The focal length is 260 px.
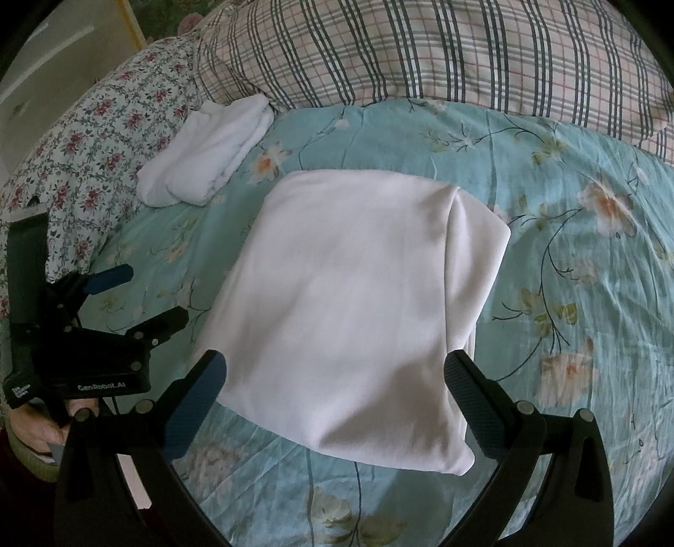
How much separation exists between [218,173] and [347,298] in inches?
17.38

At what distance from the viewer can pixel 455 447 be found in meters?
0.119

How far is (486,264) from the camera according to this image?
197 mm

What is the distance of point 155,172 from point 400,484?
0.767m

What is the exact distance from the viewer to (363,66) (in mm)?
363

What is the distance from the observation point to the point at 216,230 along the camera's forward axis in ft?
1.279

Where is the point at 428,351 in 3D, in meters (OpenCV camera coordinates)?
(0.071, 0.056, 0.181)

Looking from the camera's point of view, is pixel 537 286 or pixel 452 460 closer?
pixel 452 460

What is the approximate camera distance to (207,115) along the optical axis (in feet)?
1.862

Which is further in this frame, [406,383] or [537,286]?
[537,286]

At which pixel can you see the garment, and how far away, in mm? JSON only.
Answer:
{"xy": [349, 303], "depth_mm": 204}

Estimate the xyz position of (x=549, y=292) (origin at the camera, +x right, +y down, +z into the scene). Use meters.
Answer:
(0.206, 0.014, 0.185)

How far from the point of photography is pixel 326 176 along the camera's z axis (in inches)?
10.66

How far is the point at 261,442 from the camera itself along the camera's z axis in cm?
18.6

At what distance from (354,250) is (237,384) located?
147mm

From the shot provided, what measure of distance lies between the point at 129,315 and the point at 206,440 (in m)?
0.292

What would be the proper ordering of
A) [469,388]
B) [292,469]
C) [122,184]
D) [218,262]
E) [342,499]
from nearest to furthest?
[469,388] < [342,499] < [292,469] < [218,262] < [122,184]

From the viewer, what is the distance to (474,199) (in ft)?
0.740
